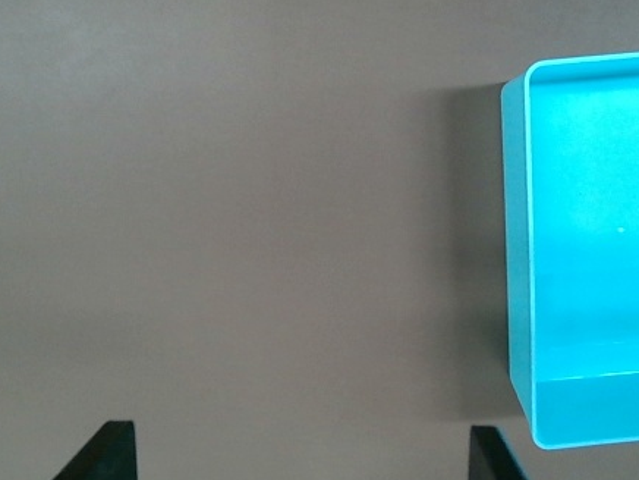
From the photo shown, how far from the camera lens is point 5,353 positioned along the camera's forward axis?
586mm

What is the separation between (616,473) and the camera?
1.932 ft

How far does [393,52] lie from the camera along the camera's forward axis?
51.2 cm

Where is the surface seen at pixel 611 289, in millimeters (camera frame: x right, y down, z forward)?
(288, 49, 545)

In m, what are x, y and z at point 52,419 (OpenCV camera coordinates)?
(-0.276, 0.185, 0.599)

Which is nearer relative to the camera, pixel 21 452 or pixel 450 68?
pixel 450 68

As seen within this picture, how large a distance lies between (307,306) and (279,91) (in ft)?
0.680

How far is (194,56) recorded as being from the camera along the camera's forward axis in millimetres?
520

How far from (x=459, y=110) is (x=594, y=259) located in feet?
0.644

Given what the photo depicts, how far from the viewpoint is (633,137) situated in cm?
51.5

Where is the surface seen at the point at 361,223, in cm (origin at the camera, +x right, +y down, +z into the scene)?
(4.1, -1.6, 54.5)

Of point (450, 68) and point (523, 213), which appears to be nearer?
point (523, 213)

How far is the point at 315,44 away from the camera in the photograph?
0.514 meters

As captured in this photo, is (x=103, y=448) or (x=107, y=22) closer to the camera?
(x=103, y=448)

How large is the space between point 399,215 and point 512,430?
25.7 centimetres

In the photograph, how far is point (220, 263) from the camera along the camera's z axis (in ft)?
1.832

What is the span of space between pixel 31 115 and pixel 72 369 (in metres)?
0.253

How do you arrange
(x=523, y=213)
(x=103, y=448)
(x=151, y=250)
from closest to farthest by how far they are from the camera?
1. (x=103, y=448)
2. (x=523, y=213)
3. (x=151, y=250)

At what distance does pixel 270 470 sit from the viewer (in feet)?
1.975

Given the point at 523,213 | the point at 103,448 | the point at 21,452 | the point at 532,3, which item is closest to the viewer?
the point at 103,448

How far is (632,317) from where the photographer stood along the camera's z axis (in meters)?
0.550

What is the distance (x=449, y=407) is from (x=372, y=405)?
7.8 cm

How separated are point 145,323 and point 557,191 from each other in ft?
1.385
